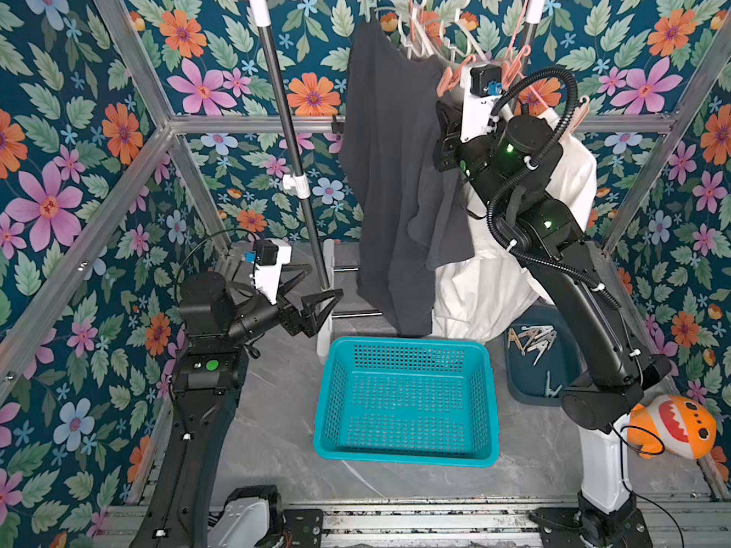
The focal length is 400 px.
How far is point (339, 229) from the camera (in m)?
1.221
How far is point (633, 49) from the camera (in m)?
0.835
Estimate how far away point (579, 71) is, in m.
0.869
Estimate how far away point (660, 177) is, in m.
1.037
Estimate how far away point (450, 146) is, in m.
0.550
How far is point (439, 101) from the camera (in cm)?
60.1
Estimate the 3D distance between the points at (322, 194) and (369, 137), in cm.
32.2
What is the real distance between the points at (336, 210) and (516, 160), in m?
0.786
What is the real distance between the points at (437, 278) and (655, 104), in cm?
64.3
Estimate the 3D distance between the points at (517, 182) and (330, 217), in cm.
79.2
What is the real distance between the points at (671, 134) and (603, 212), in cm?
27.4
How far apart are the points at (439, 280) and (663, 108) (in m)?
0.661
